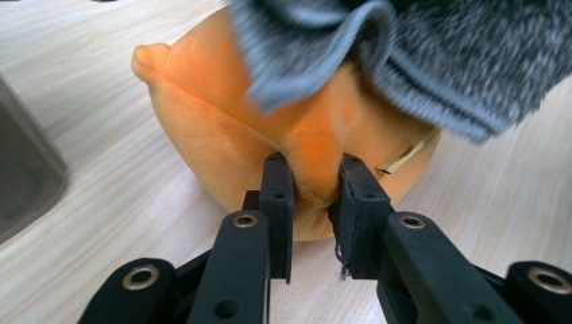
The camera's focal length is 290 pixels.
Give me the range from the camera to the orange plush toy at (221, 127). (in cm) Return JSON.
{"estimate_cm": 11}
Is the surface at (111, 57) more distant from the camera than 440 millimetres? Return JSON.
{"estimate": false}
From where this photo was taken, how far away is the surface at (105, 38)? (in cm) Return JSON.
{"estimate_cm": 26}
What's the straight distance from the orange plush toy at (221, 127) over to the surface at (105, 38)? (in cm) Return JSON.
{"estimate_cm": 23}
